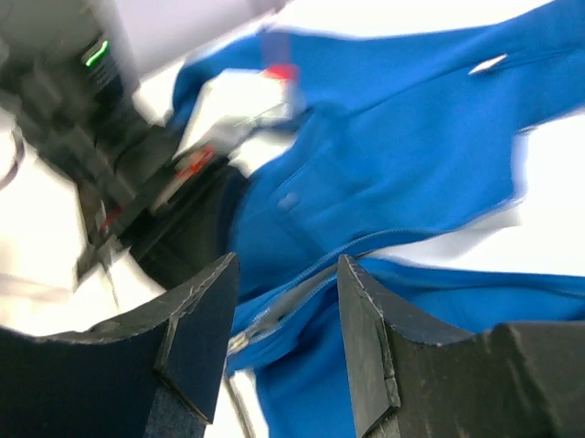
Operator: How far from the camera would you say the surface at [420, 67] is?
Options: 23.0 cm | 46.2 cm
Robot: 46.2 cm
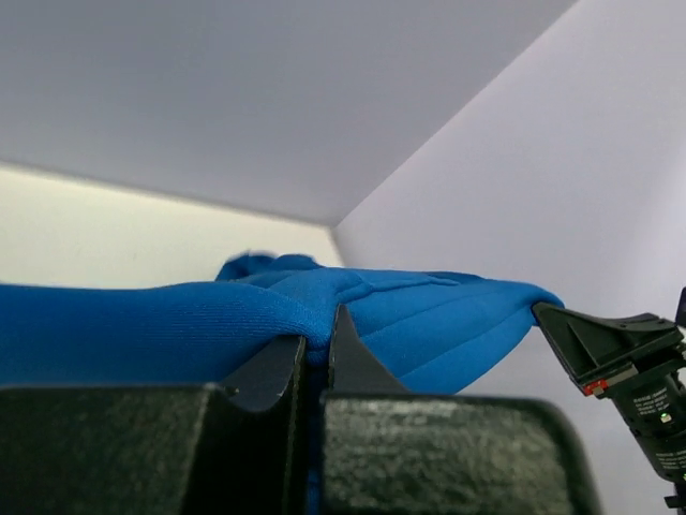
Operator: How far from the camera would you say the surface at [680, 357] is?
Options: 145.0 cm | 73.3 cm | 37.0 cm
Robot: 37.0 cm
